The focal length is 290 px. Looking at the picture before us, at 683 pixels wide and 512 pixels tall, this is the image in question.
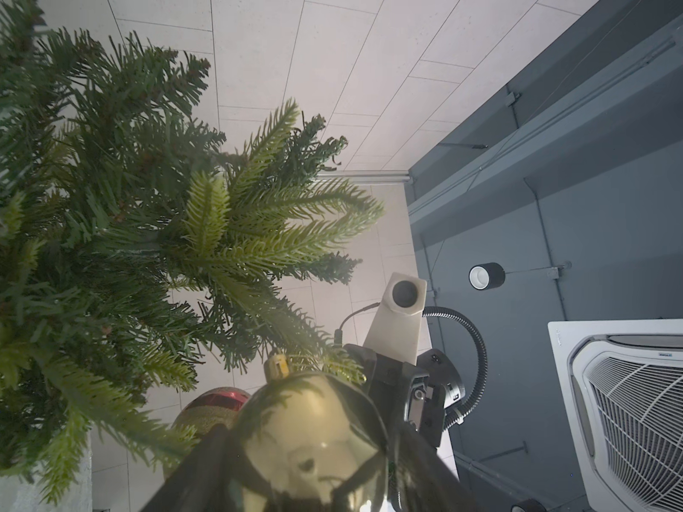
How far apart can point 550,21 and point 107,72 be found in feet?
2.343

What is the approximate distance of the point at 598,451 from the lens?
163.9 centimetres

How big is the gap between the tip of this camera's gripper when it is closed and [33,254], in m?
0.155

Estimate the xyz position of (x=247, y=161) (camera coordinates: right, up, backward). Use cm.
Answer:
(-5.6, 5.2, -16.7)

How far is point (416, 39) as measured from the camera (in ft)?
1.800

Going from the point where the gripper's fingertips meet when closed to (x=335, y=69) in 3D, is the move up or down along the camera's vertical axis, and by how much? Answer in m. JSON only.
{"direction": "up", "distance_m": 0.393}

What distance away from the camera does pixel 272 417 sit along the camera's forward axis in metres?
0.074

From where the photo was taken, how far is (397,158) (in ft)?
3.124

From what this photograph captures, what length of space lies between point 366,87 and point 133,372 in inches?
25.74

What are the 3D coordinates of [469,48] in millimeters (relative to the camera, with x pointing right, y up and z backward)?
(243, 373, -596)

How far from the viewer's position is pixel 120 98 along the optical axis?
0.158 meters

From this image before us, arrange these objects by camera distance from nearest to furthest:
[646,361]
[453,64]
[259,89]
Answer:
1. [259,89]
2. [453,64]
3. [646,361]

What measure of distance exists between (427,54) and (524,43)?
0.189m

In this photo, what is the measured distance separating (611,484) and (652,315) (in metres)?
1.165

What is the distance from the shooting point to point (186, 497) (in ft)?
0.190

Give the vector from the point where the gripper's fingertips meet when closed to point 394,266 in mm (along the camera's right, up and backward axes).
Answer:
(187, 16, -915)

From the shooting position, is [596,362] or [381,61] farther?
[596,362]

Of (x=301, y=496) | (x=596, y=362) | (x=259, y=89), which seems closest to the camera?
(x=301, y=496)

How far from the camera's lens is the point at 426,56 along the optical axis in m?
0.589

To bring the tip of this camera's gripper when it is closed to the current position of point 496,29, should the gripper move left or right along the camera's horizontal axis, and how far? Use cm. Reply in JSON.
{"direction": "right", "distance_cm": 28.7}

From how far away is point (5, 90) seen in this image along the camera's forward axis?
122 millimetres

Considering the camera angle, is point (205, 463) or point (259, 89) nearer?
point (205, 463)

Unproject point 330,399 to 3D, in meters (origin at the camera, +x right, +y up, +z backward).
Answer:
(-0.003, -0.038, -0.078)

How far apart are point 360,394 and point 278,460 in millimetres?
29

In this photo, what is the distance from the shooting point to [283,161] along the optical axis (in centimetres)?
17.5
